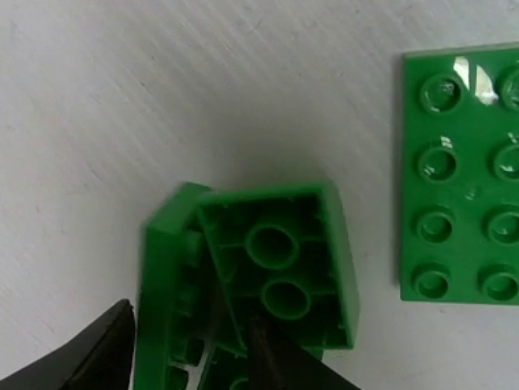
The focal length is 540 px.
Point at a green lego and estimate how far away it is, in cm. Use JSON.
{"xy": [480, 106], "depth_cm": 11.8}
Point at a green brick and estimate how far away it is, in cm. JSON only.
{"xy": [176, 283], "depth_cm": 13.7}
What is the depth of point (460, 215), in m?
0.13
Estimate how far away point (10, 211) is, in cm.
18.1
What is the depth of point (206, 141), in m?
0.15
